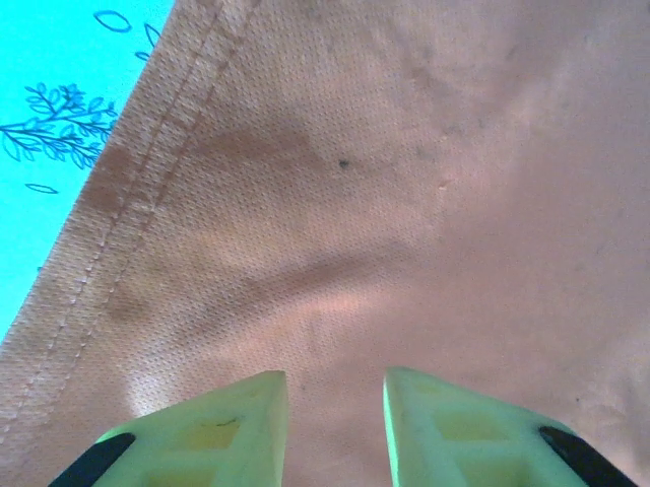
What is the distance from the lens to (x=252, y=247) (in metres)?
0.112

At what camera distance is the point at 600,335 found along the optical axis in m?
0.195

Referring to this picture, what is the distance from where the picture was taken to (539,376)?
0.184m

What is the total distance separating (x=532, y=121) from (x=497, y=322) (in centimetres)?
7.9

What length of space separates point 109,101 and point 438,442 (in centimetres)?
9.6

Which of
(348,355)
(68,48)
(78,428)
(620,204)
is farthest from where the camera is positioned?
(620,204)

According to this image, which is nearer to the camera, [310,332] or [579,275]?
[310,332]

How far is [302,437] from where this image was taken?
13.8 centimetres

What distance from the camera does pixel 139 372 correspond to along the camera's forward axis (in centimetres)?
10.9

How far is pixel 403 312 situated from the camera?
0.461ft

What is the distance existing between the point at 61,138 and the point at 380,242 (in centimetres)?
9.0

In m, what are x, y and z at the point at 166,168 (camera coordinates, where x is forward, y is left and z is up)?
(0.098, 0.040, 0.019)

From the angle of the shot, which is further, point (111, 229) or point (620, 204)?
point (620, 204)

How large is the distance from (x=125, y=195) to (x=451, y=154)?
3.85 inches

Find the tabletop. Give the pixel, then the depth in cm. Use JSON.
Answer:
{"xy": [51, 61], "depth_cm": 8.3}

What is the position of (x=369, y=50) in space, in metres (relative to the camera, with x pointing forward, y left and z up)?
(0.109, -0.011, 0.054)

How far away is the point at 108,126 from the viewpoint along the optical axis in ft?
0.296

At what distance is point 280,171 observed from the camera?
0.358 ft
